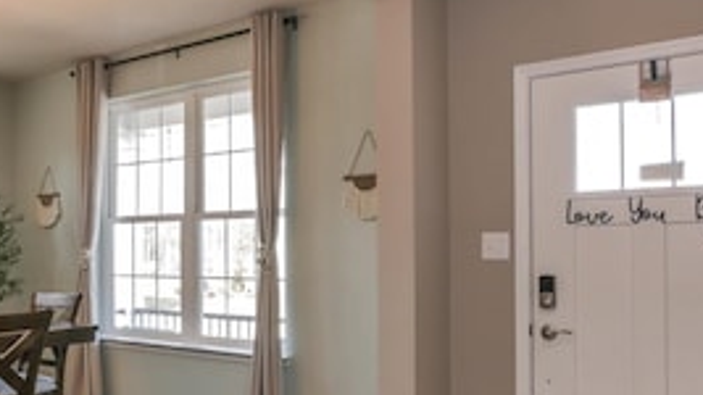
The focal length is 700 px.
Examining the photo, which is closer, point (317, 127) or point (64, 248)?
point (317, 127)

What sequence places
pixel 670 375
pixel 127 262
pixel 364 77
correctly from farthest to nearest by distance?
pixel 127 262 > pixel 364 77 > pixel 670 375

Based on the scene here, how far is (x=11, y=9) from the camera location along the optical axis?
4.01 m

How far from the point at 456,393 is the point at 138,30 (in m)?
3.03

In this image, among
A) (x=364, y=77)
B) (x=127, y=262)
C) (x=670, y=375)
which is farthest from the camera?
(x=127, y=262)

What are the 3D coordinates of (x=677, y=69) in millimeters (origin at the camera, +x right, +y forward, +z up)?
(1226, 2966, 476)

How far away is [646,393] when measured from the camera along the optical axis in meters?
2.92

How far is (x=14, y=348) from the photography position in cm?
270

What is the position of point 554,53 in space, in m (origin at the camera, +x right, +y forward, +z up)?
(0.82, 3.18, 0.59)

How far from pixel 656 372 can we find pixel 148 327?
131 inches

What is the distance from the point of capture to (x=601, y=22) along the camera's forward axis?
311cm

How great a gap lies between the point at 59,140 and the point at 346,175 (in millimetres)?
2656

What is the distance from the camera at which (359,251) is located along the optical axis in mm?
3998

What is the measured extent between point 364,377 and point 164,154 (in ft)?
7.11

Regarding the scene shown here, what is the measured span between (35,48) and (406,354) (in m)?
3.51

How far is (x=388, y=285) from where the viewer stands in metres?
3.08

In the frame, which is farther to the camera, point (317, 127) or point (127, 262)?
point (127, 262)

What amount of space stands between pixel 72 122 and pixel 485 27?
11.1 ft

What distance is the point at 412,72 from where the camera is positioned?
3098mm

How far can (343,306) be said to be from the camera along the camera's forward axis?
13.2 feet

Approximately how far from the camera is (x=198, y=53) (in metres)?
4.67

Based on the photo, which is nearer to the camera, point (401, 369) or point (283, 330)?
point (401, 369)

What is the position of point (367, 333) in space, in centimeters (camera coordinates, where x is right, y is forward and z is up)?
(6, 394, -77)
